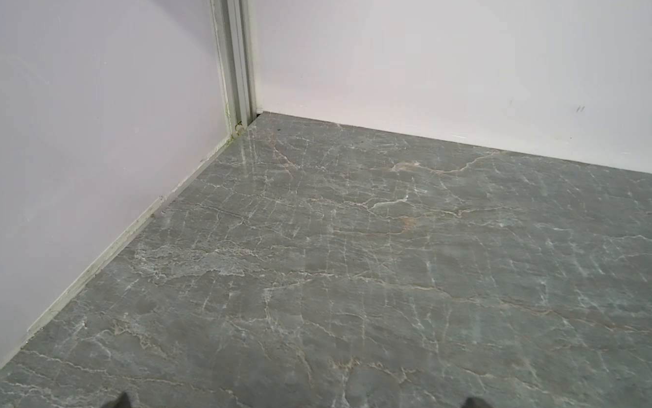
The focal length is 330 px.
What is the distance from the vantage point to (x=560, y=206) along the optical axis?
330 mm

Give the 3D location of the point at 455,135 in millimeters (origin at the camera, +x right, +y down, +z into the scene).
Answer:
(150, -74, 422)

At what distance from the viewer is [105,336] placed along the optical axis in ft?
0.66

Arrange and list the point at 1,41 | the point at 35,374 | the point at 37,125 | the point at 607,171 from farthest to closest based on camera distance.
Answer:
1. the point at 607,171
2. the point at 37,125
3. the point at 1,41
4. the point at 35,374

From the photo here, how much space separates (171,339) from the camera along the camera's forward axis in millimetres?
203

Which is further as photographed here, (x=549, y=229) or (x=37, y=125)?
(x=549, y=229)

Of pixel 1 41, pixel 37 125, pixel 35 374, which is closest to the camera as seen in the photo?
pixel 35 374

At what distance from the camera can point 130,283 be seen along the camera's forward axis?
9.22 inches

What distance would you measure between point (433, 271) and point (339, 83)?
0.27m

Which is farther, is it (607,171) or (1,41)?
(607,171)

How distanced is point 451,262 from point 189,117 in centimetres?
32.6

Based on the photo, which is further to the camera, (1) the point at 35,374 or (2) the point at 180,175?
(2) the point at 180,175

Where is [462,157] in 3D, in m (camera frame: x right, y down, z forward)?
(0.146, -0.045, 0.388)

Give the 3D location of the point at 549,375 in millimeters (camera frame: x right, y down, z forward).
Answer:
(131, 95, 206)

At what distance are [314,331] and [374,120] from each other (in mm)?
294

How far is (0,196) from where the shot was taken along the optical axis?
213 millimetres

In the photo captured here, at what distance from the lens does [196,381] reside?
0.18m

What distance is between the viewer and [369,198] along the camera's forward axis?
32.7 cm

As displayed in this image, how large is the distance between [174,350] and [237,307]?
48 mm

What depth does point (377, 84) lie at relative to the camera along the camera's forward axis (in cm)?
42.6

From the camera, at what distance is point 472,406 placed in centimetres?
9.1

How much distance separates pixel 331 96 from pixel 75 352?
1.238 ft

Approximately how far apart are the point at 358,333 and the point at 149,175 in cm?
27.3
